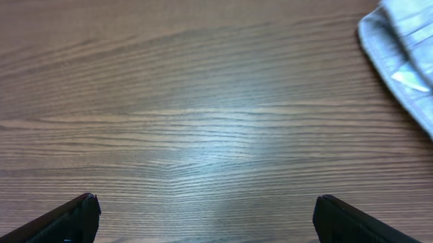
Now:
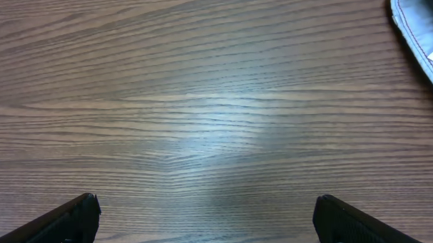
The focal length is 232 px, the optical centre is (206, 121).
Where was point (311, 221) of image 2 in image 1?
[300, 224]
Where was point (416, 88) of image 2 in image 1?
[387, 103]
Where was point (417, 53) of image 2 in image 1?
[384, 73]
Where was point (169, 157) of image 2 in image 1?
[170, 165]
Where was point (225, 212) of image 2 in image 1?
[221, 216]
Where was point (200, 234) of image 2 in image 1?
[198, 237]
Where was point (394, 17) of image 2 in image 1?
[363, 44]
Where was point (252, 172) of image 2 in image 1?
[245, 178]
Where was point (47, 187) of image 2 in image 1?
[56, 194]
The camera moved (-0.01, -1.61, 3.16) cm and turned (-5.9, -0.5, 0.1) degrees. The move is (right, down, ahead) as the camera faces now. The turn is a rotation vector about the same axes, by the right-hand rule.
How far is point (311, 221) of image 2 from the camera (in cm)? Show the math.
Same point in image 1: (300, 224)
Lens distortion: small
Corrected for the turn = (300, 224) rotated by (5.9, 0.5, -0.1) degrees = (299, 197)
Disparity in y = 197 - 221 = -24 px
Pixels from centre = 197 - 121 = 76 px
Depth = (focal length · move down - pixels from centre · move ahead) / disparity = (232 · (-1.61) - 76 · 3.16) / (-24) = (-373.52 - 240.16) / (-24) = -613.68 / (-24) = 25.6 cm
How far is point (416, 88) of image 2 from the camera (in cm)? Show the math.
Same point in image 1: (387, 103)
Lens distortion: small
Corrected for the turn = (387, 103) rotated by (5.9, 0.5, -0.1) degrees = (393, 78)
Disparity in x = 393 - 416 = -23 px
Pixels from centre = 393 - 206 = 187 px
Depth = (focal length · move right - pixels from centre · move ahead) / disparity = (232 · (-0.01) - 187 · 3.16) / (-23) = (-2.32 - 590.92) / (-23) = -593.24 / (-23) = 25.8 cm
